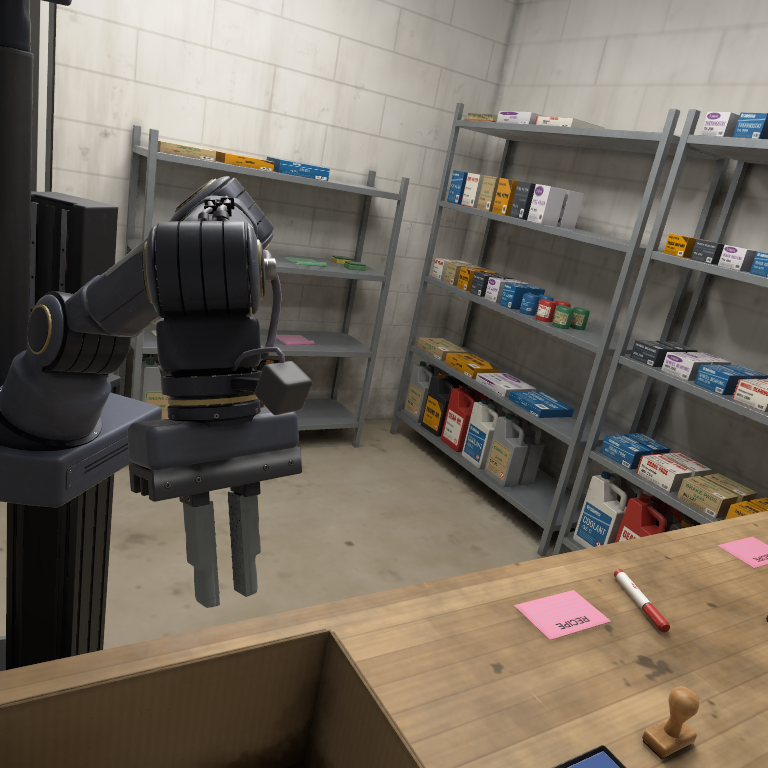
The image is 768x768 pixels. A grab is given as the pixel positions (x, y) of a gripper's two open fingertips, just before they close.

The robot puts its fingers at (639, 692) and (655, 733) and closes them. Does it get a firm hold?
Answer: No

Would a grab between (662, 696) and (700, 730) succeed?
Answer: Yes

